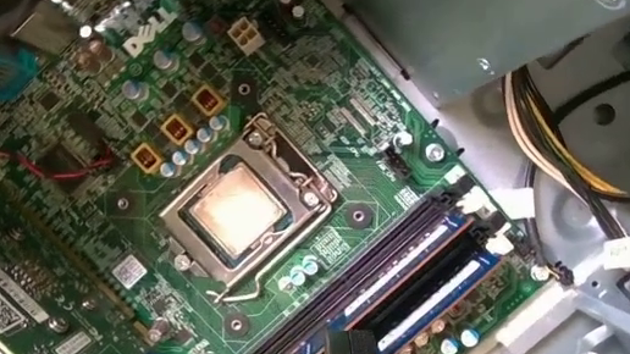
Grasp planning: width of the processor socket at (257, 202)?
Probably around 6.8 cm.
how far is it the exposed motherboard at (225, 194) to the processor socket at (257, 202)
About 1.4 cm.
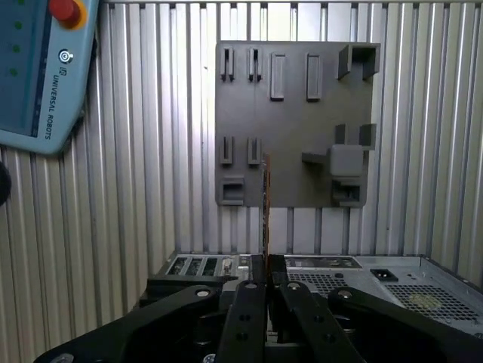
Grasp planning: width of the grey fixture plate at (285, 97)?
Probably around 19.8 cm.
